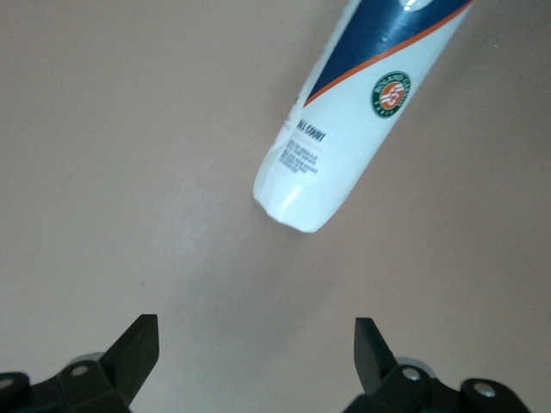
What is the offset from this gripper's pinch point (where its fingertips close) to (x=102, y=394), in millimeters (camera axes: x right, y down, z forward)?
(-36, -14, -77)

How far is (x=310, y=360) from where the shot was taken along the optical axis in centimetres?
39.8

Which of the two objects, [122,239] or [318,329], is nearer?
[122,239]

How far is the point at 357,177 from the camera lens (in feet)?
0.830

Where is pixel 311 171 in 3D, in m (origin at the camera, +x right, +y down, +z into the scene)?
(0.023, -0.027, 0.238)

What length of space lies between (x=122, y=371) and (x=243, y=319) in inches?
10.83

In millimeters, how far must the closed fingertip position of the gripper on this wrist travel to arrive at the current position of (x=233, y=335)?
248

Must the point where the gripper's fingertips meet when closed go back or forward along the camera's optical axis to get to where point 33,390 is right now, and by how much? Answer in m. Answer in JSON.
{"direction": "back", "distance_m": 0.064}

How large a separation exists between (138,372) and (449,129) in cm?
29.0

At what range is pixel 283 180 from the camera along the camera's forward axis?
24.6 centimetres

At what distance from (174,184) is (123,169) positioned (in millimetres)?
51

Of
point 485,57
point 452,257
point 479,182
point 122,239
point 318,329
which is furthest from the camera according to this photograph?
point 318,329

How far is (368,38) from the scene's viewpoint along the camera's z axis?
0.208 meters

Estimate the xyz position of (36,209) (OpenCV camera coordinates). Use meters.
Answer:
(-0.255, -0.001, 0.349)

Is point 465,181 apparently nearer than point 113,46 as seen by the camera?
No

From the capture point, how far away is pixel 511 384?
0.387 m

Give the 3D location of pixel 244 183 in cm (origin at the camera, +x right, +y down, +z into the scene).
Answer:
(-3.2, -2.5, 32.1)

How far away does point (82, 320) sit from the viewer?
1.322 ft

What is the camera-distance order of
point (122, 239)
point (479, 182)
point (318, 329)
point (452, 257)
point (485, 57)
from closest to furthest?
point (485, 57) → point (479, 182) → point (452, 257) → point (122, 239) → point (318, 329)

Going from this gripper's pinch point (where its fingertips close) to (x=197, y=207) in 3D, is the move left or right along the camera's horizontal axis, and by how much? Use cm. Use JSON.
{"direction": "left", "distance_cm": 7.0}

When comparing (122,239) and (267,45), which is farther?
(122,239)

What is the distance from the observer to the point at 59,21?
27.9 centimetres

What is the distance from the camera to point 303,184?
9.53 inches

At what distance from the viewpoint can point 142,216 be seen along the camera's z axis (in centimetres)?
34.3

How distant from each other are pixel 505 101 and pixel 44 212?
0.453 meters

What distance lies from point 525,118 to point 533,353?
0.264m

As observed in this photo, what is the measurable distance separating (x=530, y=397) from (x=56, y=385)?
497 millimetres
